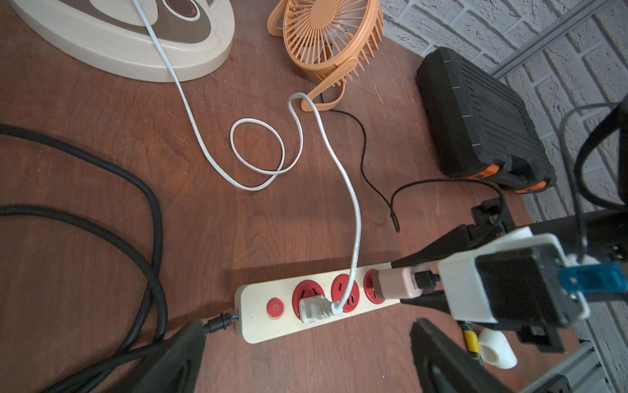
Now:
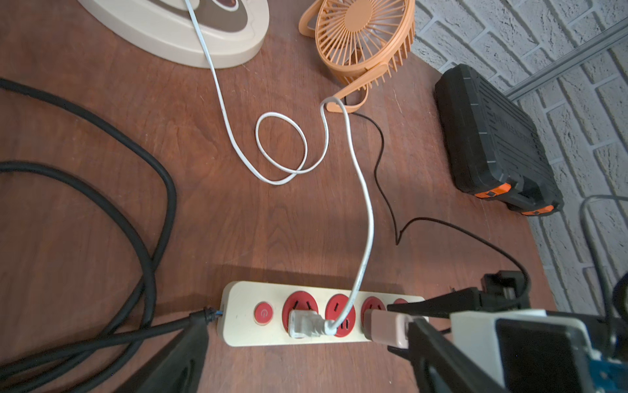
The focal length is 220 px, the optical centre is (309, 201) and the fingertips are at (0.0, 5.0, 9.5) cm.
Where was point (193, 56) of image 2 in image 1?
[157, 72]
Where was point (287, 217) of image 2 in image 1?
[267, 223]
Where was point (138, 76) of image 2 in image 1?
[102, 99]
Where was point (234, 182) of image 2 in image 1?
[209, 195]
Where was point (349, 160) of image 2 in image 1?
[329, 158]
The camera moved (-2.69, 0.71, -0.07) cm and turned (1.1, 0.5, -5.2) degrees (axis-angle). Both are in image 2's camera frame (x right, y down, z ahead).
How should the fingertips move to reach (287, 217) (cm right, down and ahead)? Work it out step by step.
Same point in image 1: (267, 223)
Lens distortion: small
Corrected for the turn = (267, 223) rotated by (-1.1, -0.5, 5.2) degrees = (263, 223)
Shift in x = 263 - 287 = -24 px
Pixels from centre = 263 - 309 = -46 px
Depth = (focal length * move right - pixels from centre * move ahead) / shift = (220 * (-2.69) - (-46) * (-0.07)) / (-24) = (-591.8 - 3.22) / (-24) = -595.02 / (-24) = 24.8 cm
Right of the camera = (x - centre x) * depth / focal length = (287 - 309) * 24.8 / 220 = -2.5 cm
Down from the camera = (y - centre y) * depth / focal length = (217 - 201) * 24.8 / 220 = 1.8 cm
From the fingertips = (right, down, depth) - fingertips = (-2.5, 1.8, 24.8) - (0.0, 5.0, 9.5) = (-2.5, -3.2, 15.3) cm
Would closing now pinch that exact spot? no
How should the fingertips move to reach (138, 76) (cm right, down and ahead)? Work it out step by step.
Same point in image 1: (102, 99)
Lens distortion: small
Corrected for the turn = (102, 99) rotated by (-1.1, -0.5, 5.2) degrees = (110, 85)
Shift in x = 110 - 138 = -28 px
Pixels from centre = 110 - 309 = -199 px
Depth = (focal length * move right - pixels from centre * move ahead) / shift = (220 * (-2.69) - (-199) * (-0.07)) / (-28) = (-591.8 - 13.93) / (-28) = -605.73 / (-28) = 21.6 cm
Right of the camera ≈ -16.8 cm
Down from the camera ≈ -11.5 cm
From the fingertips = (right, down, depth) - fingertips = (-16.8, -11.5, 21.6) - (0.0, 5.0, 9.5) = (-16.8, -16.5, 12.1) cm
Would closing now pinch that exact spot? no
